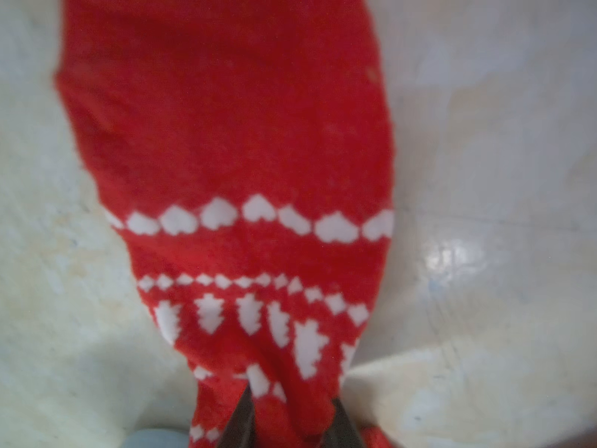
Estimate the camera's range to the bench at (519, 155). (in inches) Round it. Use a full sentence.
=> Seen from the camera, the bench at (519, 155) lies at a depth of 2 in.
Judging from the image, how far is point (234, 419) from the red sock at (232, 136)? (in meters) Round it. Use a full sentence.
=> Taking depth into account, point (234, 419) and the red sock at (232, 136) are 0.07 m apart.
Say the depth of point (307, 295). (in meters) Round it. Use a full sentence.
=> In camera coordinates, point (307, 295) has a depth of 0.07 m.
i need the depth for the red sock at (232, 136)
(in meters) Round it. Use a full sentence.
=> The camera is separated from the red sock at (232, 136) by 0.06 m.
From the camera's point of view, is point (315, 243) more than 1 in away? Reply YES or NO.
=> YES
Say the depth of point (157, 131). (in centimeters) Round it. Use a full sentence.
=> Looking through the camera, point (157, 131) is about 7 cm away.
